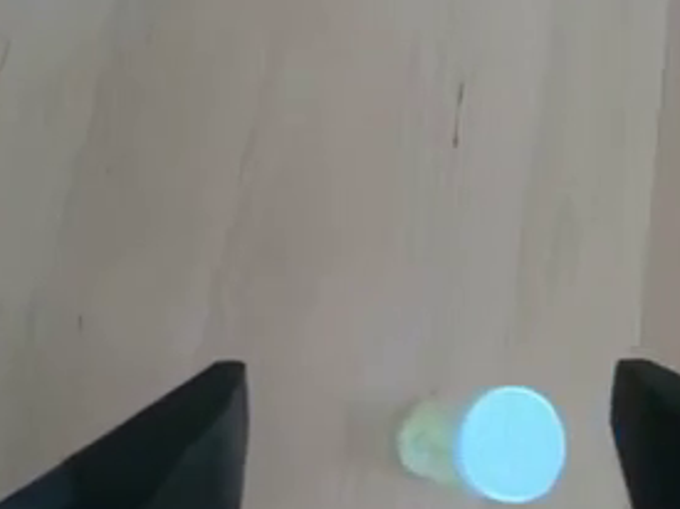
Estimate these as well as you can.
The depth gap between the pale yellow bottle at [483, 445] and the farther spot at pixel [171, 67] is 6.6 cm.
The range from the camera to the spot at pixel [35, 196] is 23.0 cm.
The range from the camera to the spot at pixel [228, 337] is 23.3 cm.
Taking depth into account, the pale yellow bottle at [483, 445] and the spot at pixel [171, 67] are 14.8 cm apart.
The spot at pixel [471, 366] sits 24.8 cm from the camera.
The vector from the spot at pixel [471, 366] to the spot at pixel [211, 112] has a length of 11.3 cm.
